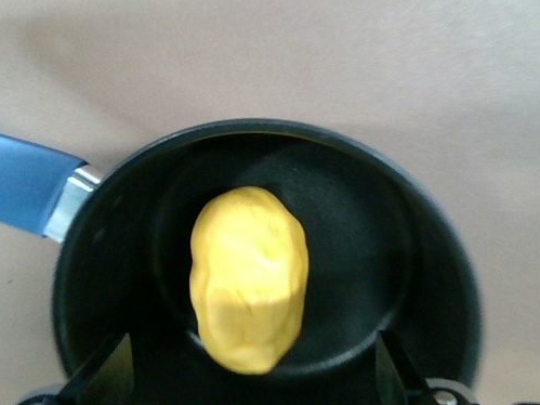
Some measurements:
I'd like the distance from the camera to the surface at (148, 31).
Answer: around 8.8 in
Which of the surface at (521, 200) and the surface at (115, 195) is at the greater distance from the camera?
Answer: the surface at (521, 200)
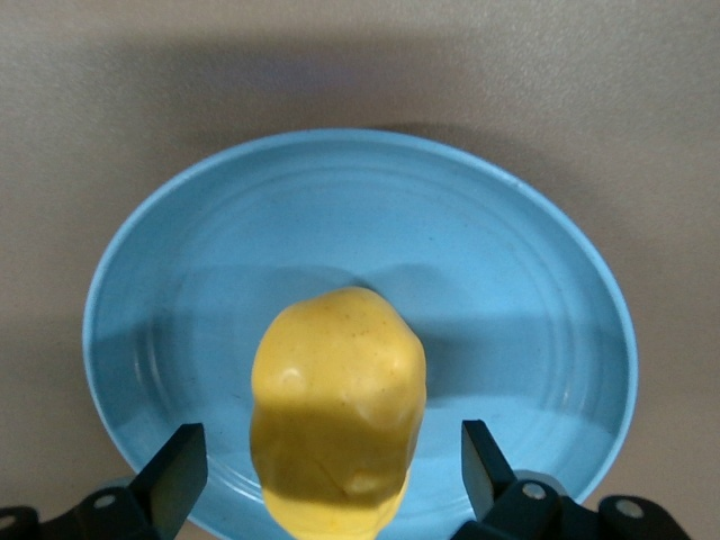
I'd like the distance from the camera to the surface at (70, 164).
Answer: around 6.1 in
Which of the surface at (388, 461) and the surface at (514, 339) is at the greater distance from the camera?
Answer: the surface at (514, 339)
